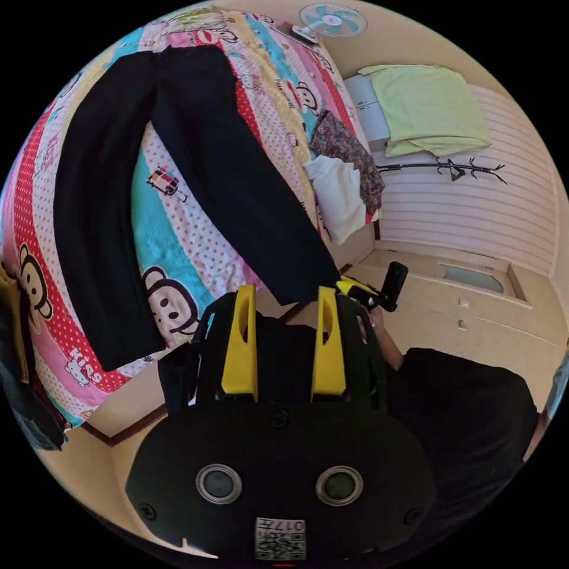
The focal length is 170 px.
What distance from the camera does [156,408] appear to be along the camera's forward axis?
859mm

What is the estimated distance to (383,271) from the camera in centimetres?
175.4

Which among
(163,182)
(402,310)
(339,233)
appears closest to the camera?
(163,182)

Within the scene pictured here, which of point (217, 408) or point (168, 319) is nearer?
point (217, 408)

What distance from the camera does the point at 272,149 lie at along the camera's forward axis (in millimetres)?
443

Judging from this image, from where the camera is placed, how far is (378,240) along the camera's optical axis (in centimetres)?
254.8

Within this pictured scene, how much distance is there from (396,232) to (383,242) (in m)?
0.294

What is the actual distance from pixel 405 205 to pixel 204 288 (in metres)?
2.742

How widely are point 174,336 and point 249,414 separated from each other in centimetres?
44.8

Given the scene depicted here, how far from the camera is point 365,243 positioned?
7.783ft

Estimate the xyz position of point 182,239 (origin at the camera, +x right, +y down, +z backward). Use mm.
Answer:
(-262, -128, -359)

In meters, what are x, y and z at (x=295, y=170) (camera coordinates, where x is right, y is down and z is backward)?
(0.032, -0.443, -0.524)

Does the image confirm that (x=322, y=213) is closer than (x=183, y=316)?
No

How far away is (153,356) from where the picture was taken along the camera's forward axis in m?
0.345

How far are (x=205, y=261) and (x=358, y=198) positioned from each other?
2.195 feet

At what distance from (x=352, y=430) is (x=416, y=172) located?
105.73 inches

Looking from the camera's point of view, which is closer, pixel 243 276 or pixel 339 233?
pixel 243 276

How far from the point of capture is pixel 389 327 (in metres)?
1.063

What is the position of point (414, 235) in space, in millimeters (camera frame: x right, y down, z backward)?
(1963, -850, -2038)

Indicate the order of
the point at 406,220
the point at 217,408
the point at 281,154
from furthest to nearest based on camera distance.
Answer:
the point at 406,220
the point at 281,154
the point at 217,408

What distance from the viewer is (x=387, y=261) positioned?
2.107m

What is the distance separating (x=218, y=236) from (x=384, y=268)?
1.976 meters

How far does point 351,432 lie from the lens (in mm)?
41
